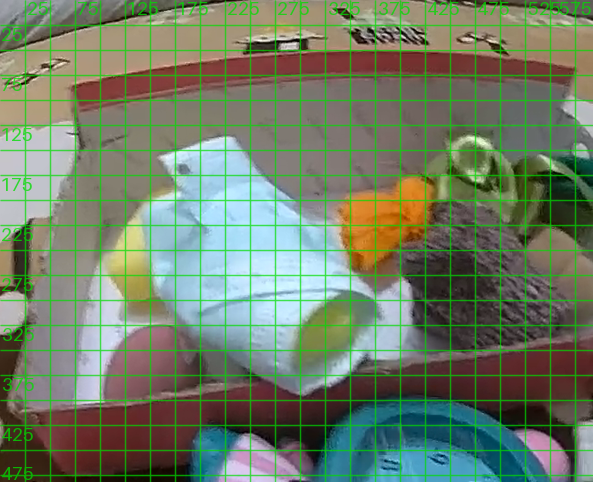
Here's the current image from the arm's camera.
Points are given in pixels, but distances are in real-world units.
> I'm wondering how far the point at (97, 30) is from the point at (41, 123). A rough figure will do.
about 41 centimetres
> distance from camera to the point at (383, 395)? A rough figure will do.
about 18 centimetres
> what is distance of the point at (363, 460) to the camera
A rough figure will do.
about 17 centimetres
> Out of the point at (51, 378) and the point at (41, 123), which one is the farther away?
the point at (41, 123)
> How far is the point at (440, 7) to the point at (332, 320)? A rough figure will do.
about 83 centimetres
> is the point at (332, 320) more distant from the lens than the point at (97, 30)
no
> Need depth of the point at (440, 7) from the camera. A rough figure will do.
about 86 centimetres
